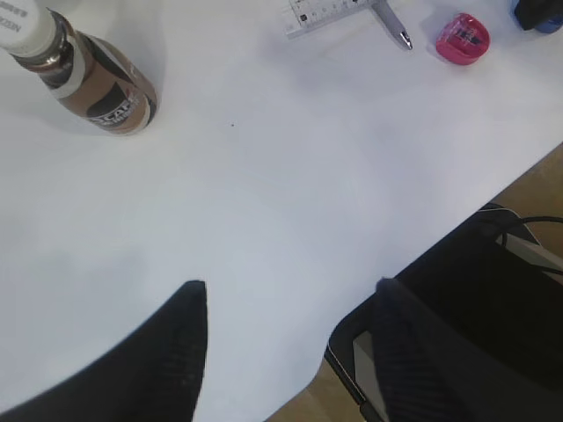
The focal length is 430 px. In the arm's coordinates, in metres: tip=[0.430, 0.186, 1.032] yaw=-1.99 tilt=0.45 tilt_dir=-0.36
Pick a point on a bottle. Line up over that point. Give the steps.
Bottle: pixel (92, 79)
Spot straight below the gripper: (292, 256)
Gap right in the picture: about -0.132 m
Gap up in the picture: about 0.120 m
Picture right, in the arm's axes = (cos(yaw), sin(yaw)) = (cos(-1.99), sin(-1.99)) = (-0.407, -0.913)
Picture up, in the arm's axes = (-sin(yaw), cos(yaw)) = (0.913, -0.407)
Move = gap right * picture right + gap up * picture up = -0.132 * (-0.407, -0.913) + 0.120 * (0.913, -0.407) = (0.163, 0.072) m
Goal = tip + move = (0.430, 0.186) + (0.163, 0.072) = (0.593, 0.258) m
Distance to move = sqrt(0.163^2 + 0.072^2) = 0.178 m
Lined up before the move (within 0.02 m)? 0.178 >= 0.02, so no
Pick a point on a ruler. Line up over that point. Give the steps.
Ruler: pixel (303, 17)
Spot straight below the gripper: (292, 256)
Gap right in the picture: about 0.007 m
Gap up in the picture: about 0.217 m
Picture right, in the arm's axes = (cos(yaw), sin(yaw)) = (cos(-1.99), sin(-1.99)) = (-0.407, -0.913)
Picture up, in the arm's axes = (-sin(yaw), cos(yaw)) = (0.913, -0.407)
Move = gap right * picture right + gap up * picture up = 0.007 * (-0.407, -0.913) + 0.217 * (0.913, -0.407) = (0.195, -0.095) m
Goal = tip + move = (0.430, 0.186) + (0.195, -0.095) = (0.625, 0.091) m
Distance to move = sqrt(0.195^2 + (-0.095)^2) = 0.217 m
Lined up before the move (within 0.02 m)? 0.217 >= 0.02, so no
